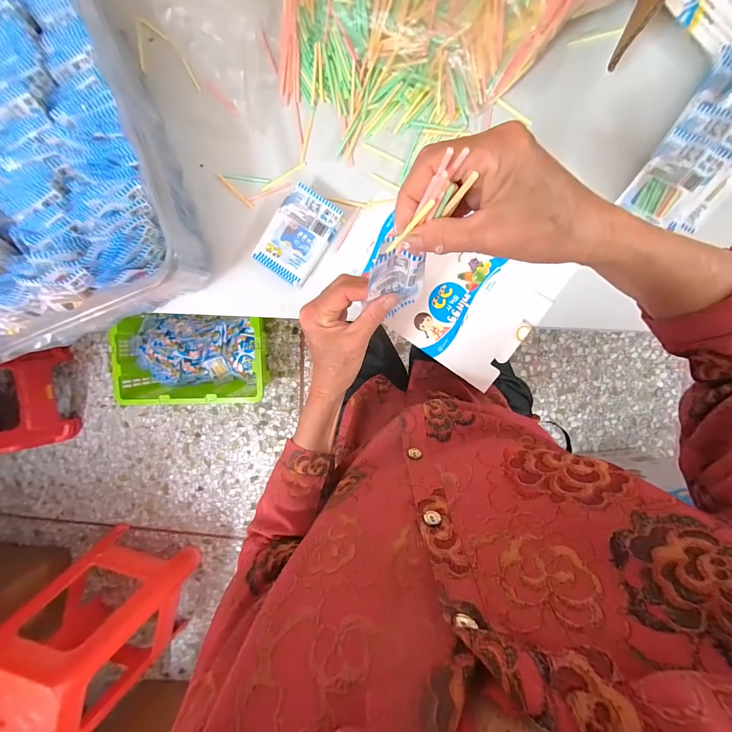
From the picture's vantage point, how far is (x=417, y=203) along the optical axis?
195mm

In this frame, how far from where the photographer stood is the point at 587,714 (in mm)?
126

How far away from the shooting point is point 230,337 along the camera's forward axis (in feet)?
3.333

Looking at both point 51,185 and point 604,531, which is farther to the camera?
point 51,185

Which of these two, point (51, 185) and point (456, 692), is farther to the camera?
point (51, 185)

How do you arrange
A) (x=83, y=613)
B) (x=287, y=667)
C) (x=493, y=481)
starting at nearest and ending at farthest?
(x=287, y=667), (x=493, y=481), (x=83, y=613)

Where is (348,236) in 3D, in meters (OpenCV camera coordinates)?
(-0.022, -0.168, 0.406)

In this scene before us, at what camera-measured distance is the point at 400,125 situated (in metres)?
0.385

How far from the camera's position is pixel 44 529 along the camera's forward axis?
113.5 cm

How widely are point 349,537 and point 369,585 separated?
0.038 meters

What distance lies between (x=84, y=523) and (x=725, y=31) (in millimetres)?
1870

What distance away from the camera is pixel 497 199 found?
7.02 inches

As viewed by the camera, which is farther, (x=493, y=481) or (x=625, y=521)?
(x=493, y=481)

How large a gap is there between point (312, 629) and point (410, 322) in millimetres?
317

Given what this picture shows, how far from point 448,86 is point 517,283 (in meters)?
0.243

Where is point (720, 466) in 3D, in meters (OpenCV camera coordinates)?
(0.237, 0.067, 0.210)

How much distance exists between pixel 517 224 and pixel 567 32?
0.389 m

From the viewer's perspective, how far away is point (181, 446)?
1.122 m

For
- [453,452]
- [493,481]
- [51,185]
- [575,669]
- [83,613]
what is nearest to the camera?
[575,669]

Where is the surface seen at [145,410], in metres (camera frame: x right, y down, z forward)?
(-0.781, 0.159, 1.110)

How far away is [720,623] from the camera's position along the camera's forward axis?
0.145 metres

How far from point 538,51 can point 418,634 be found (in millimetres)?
560

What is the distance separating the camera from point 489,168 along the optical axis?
0.170m
